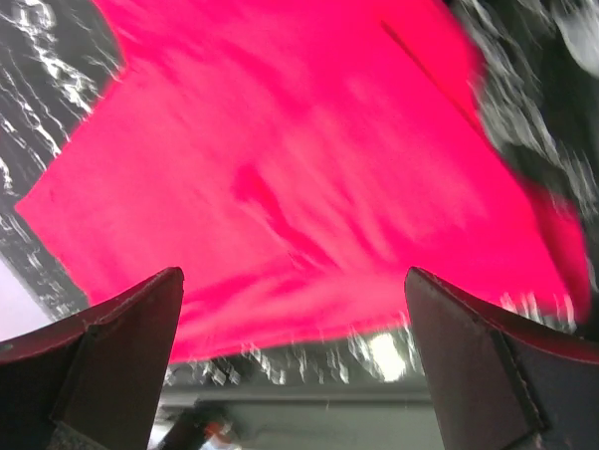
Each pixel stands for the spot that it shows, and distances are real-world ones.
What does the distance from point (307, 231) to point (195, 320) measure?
0.26 metres

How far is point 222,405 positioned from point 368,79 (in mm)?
558

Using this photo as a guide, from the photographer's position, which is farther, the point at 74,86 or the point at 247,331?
the point at 247,331

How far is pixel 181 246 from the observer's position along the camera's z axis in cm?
46.6

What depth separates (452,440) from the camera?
10.6 cm

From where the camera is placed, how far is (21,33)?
0.41 meters

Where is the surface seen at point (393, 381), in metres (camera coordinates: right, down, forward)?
(0.102, 0.170, 0.421)

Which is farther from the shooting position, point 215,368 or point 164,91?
point 215,368

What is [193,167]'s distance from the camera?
39.2cm

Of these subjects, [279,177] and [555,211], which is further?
[279,177]

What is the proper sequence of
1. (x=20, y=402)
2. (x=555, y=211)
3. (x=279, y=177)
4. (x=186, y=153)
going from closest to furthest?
(x=20, y=402), (x=555, y=211), (x=279, y=177), (x=186, y=153)

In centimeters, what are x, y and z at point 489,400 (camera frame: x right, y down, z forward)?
(4.2, 3.9, 8.5)

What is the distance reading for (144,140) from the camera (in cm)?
40.6

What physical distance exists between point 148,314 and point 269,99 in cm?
23.9

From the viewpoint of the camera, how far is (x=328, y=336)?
16.91 inches

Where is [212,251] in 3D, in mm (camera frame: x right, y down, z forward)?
(-99, 30, 444)

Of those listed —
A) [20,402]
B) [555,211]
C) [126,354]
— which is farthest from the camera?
[555,211]

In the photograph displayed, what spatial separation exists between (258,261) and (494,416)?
0.34 metres

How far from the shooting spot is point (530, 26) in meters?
0.22

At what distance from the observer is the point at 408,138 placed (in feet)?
0.92

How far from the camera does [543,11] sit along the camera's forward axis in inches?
8.43

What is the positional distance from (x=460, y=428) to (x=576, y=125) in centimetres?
21.5

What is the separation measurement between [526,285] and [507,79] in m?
0.15
